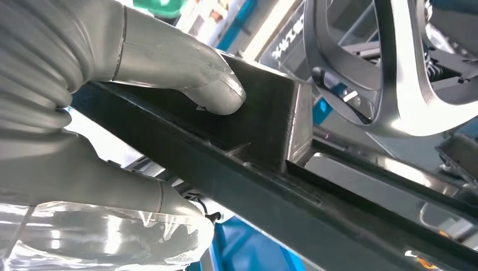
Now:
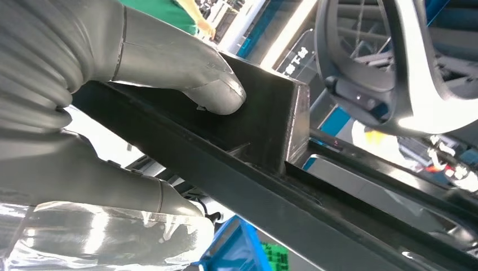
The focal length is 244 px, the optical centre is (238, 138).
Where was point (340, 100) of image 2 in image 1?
[326, 92]
